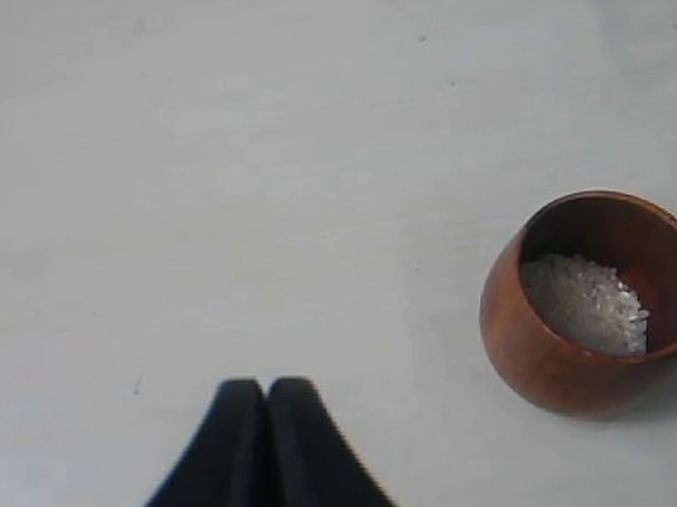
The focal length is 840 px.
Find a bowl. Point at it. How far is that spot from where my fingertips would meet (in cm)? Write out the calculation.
Where the fingertips would meet: pixel (267, 443), depth: about 12.0 cm
Bowl: pixel (621, 231), depth: about 32.9 cm
Ahead = object depth - fingertip depth = 32.9 - 12.0 = 20.9 cm
Right of the fingertips: about 14.0 cm
Down from the fingertips: about -2.7 cm
Distance = sqrt(ahead^2 + right^2 + down^2) = sqrt(20.9^2 + 14.0^2 + (-2.7)^2) = 25.3 cm
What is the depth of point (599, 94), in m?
0.426
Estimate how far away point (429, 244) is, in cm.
39.5
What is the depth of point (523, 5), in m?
0.457
